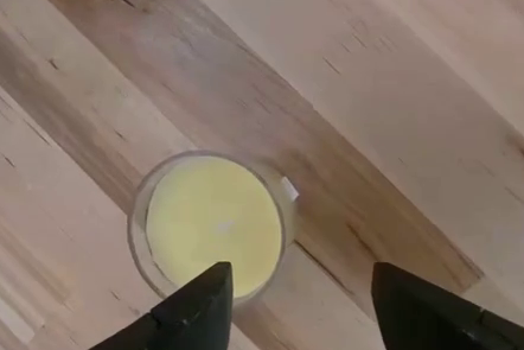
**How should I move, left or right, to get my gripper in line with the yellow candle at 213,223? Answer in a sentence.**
Relative to the end effector, the yellow candle at 213,223 falls on the left.

